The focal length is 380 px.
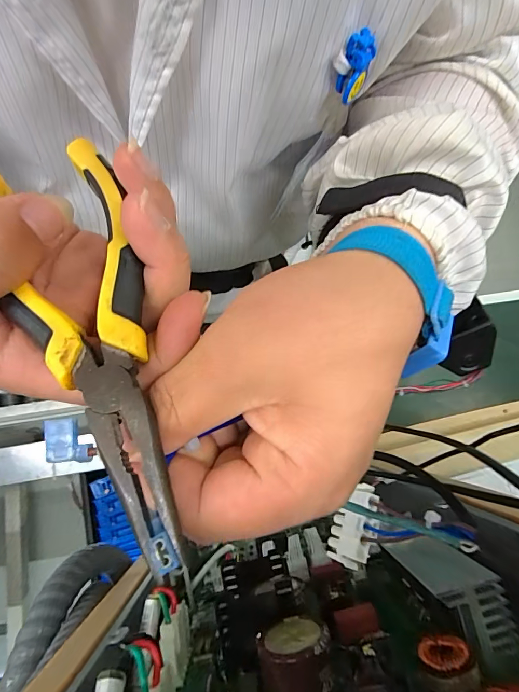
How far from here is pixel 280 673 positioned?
17.1 centimetres

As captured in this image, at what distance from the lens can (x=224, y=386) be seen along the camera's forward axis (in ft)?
0.389

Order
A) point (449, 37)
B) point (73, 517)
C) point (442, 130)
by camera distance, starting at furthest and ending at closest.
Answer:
point (73, 517) → point (449, 37) → point (442, 130)

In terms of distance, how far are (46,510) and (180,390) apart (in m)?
1.230

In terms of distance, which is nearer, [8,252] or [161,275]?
[8,252]

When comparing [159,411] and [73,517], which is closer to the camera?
[159,411]

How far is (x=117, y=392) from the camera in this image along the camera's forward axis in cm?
12.2

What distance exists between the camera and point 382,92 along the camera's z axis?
0.755ft

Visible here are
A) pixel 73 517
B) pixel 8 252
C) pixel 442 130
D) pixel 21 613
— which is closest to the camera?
pixel 8 252

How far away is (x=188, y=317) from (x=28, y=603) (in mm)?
1229

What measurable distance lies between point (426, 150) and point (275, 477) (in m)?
0.154

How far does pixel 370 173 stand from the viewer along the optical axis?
0.189 metres

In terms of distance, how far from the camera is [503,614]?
182 millimetres

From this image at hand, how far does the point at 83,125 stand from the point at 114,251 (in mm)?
139

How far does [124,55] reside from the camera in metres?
0.202

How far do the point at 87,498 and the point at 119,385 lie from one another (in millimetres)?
958

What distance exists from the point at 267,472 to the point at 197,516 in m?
0.027

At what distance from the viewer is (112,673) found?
6.34 inches

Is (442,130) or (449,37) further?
(449,37)

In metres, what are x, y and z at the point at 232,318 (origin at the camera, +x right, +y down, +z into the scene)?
(-0.009, -0.009, 0.121)

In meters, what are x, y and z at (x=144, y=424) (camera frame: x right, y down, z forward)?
(-0.036, 0.025, 0.120)

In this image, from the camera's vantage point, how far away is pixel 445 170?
0.574ft

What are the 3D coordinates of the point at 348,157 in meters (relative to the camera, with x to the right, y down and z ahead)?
(0.044, -0.094, 0.188)
